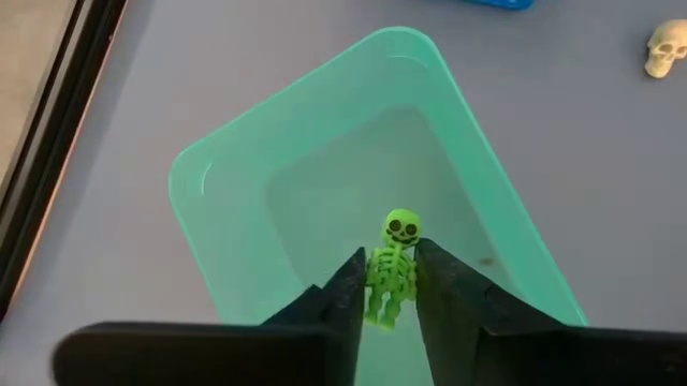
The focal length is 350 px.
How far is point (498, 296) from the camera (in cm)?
6.9
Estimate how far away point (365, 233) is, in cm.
19.8
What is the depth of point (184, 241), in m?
0.226
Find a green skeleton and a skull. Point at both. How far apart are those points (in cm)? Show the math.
Green skeleton: at (392, 277), depth ≈ 9.9 cm
Skull: at (669, 39), depth ≈ 15.7 cm
Gap in the image plane ≈ 16.4 cm
Depth gap = 15.7 - 9.9 = 5.8 cm
Straight-line distance = √(gap in the image plane² + depth gap²) = √(16.4² + 5.8²) = 17.4 cm
